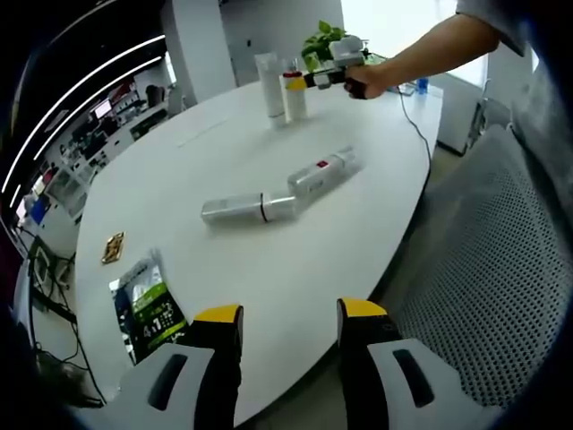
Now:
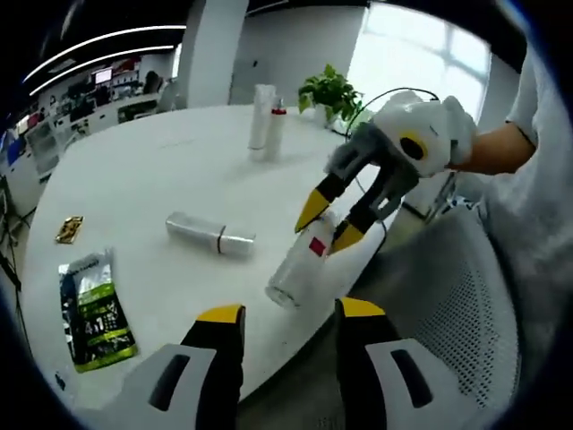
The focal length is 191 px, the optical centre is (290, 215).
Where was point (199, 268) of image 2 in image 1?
[247, 240]
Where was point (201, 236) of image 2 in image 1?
[242, 211]
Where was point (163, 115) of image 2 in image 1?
[176, 117]
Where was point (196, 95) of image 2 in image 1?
[202, 89]
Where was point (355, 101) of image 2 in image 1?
[363, 49]
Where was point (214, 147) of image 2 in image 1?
[235, 126]
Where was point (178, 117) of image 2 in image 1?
[191, 114]
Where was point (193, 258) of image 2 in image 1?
[240, 232]
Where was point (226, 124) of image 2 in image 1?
[241, 104]
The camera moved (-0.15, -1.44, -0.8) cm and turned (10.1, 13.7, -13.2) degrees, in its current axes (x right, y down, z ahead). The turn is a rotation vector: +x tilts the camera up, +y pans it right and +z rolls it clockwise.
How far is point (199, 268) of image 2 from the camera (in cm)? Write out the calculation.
In image 1: (247, 240)
Lens distortion: too large to triangulate
Depth: about 20.0 cm
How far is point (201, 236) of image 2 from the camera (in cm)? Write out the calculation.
In image 1: (242, 211)
Lens distortion: too large to triangulate
Depth: about 20.7 cm
